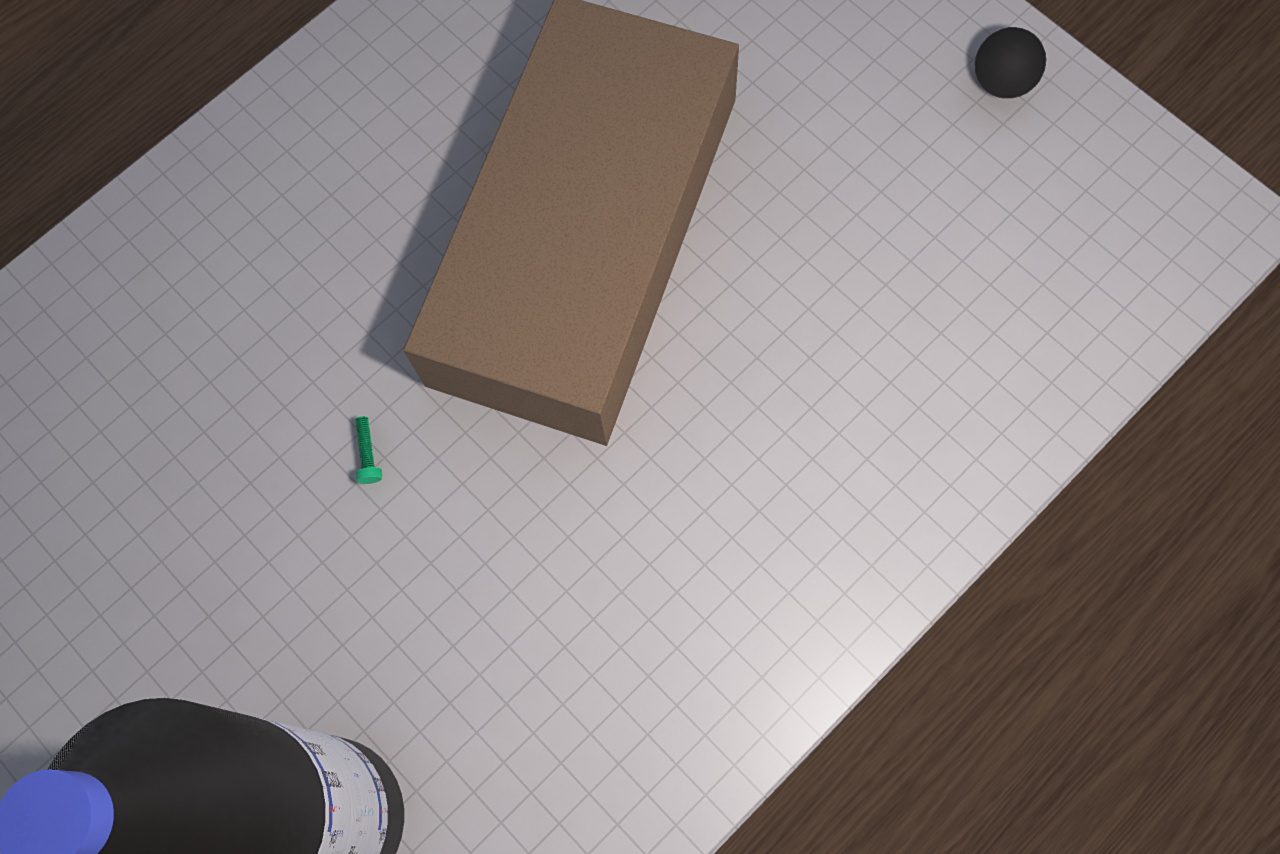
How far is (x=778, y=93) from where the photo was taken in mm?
804

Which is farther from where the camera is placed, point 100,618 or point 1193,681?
point 1193,681

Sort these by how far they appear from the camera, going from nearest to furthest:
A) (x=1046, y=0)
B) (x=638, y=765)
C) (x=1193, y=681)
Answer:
(x=638, y=765) → (x=1193, y=681) → (x=1046, y=0)

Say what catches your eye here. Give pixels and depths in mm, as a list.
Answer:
- box [576, 219]: 712 mm

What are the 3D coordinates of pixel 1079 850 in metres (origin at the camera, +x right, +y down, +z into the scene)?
(0.480, 0.463, 1.369)

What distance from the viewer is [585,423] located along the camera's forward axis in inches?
27.78

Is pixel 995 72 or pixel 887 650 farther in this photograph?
pixel 995 72

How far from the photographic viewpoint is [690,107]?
73.1cm

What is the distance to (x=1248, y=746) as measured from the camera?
1395 millimetres

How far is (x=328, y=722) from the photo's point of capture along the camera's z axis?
0.695 metres

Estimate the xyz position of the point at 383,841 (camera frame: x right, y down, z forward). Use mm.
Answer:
(-130, 210, 636)

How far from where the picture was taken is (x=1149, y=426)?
1510 millimetres

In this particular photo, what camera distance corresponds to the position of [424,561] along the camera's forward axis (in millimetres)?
721

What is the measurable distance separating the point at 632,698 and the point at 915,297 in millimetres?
293

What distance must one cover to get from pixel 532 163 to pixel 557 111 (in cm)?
3.7

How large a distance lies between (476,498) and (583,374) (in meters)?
0.106

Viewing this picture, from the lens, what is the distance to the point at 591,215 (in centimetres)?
71.3

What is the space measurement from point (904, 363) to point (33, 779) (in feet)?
1.702
